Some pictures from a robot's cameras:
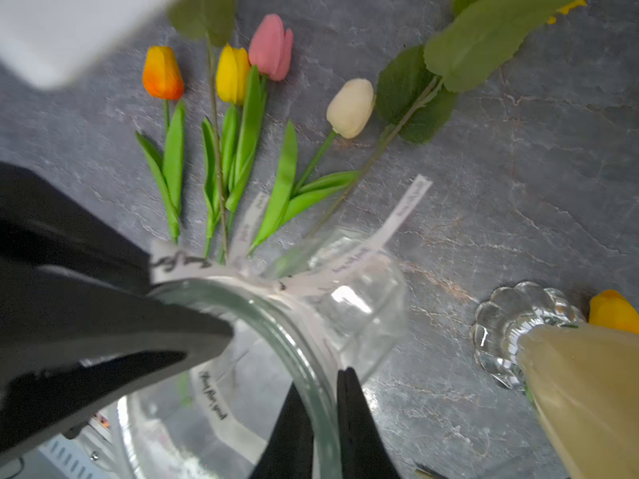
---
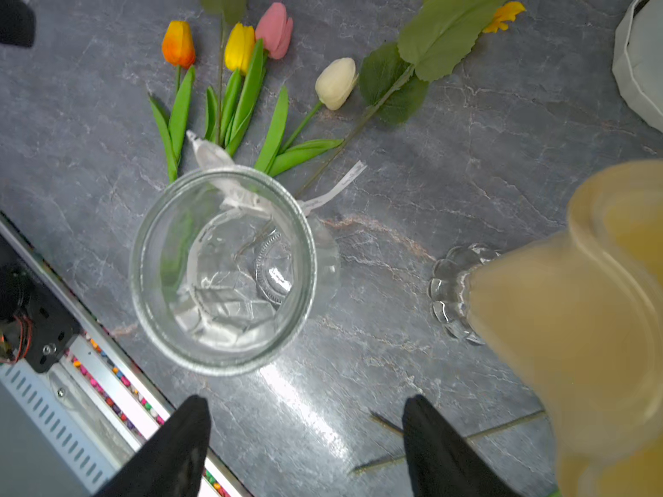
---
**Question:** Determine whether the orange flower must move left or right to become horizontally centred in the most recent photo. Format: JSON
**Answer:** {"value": "right"}

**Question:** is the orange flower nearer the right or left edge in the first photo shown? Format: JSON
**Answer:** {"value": "left"}

